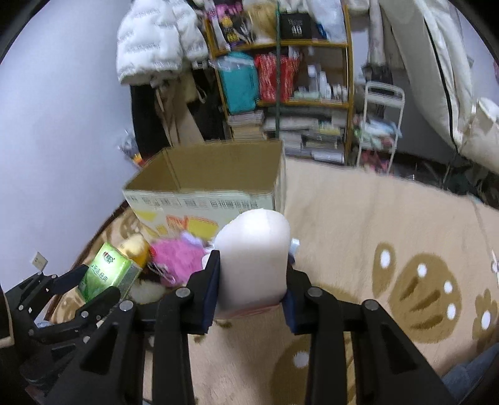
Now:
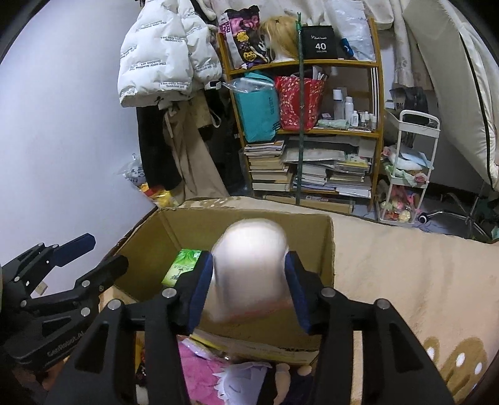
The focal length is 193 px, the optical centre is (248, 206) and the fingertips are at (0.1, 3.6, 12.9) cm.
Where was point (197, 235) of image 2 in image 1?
[194, 169]
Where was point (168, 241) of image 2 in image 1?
[168, 178]
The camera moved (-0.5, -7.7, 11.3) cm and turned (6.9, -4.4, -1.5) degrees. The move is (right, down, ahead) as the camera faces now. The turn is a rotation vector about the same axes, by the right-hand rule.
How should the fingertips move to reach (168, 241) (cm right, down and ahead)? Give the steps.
Same point in image 1: (168, 178)
Lens distortion: too large to triangulate
Depth ≈ 29.1 cm
Right of the camera ≈ -13.1 cm
Down from the camera ≈ 5.7 cm
From the fingertips = (right, down, depth) − fingertips = (-13.1, 5.7, 29.1) − (0.1, 3.6, 12.9) = (-13.2, 2.1, 16.2) cm
Would closing now pinch that exact spot? no
